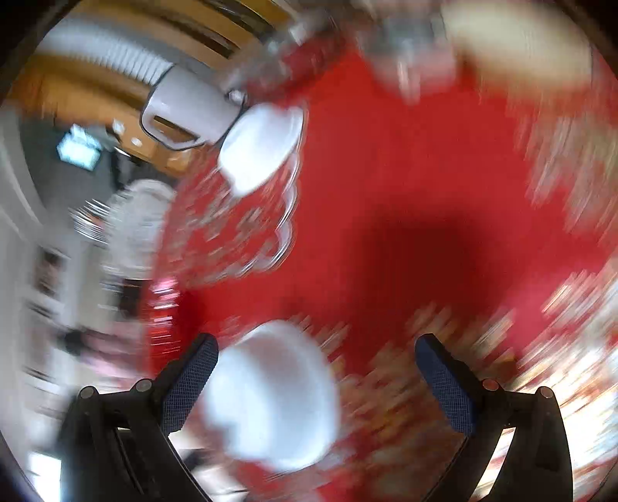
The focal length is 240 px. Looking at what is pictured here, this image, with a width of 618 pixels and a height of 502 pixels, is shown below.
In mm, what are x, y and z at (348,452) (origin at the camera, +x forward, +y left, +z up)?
(125, -23, -129)

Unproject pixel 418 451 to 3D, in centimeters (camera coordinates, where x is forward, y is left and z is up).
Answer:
(10.0, -6.2, -11.1)

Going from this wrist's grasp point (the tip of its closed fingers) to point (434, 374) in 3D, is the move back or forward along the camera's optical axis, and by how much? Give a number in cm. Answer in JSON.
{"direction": "back", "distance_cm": 4.4}

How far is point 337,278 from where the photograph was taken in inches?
7.09

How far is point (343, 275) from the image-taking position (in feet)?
0.581

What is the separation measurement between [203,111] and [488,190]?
56.8 cm

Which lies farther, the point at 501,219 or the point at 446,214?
the point at 446,214

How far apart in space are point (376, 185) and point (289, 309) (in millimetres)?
127

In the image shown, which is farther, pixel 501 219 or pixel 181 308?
pixel 181 308

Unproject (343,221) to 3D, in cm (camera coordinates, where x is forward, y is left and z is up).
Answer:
(19.4, -2.4, 3.7)

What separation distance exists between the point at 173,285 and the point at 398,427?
0.332 meters

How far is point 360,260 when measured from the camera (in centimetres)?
17.2

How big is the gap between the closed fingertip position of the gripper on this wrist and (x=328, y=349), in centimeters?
4.4

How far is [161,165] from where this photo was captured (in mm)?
1190

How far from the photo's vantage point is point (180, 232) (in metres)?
0.501

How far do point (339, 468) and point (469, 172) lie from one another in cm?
23.2

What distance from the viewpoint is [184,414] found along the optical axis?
0.067 metres

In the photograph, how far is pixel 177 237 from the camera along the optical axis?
1.675 feet

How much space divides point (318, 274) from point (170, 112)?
0.529 metres

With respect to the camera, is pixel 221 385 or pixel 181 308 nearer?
pixel 221 385

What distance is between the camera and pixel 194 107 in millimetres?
403

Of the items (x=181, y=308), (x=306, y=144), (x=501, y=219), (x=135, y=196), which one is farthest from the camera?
(x=135, y=196)

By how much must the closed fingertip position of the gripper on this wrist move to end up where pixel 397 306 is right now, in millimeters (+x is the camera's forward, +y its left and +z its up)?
(14, -51, 11)

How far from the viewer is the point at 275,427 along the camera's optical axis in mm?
127

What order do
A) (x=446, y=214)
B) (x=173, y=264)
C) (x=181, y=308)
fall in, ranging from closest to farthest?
(x=446, y=214) → (x=181, y=308) → (x=173, y=264)

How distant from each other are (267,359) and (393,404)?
0.300 feet

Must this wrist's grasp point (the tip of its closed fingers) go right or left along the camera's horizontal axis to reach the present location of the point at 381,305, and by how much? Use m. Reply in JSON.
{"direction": "right", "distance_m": 0.042}
